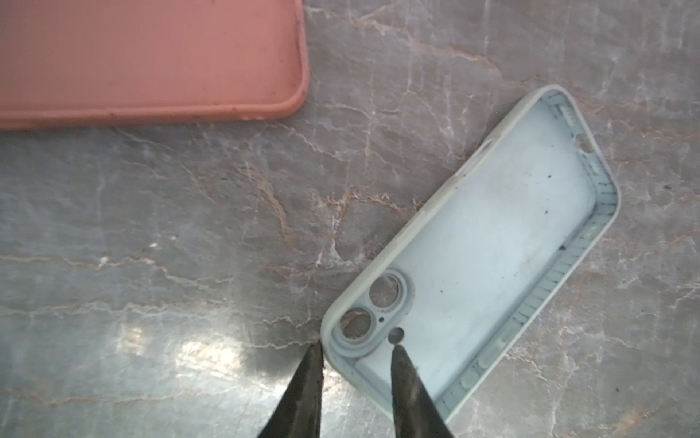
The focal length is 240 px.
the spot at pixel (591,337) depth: 13.8 centimetres
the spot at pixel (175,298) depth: 9.0 centimetres
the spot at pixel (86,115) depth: 7.4 centimetres
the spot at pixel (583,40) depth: 12.1 centimetres
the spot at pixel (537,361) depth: 13.1 centimetres
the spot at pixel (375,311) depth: 10.7 centimetres
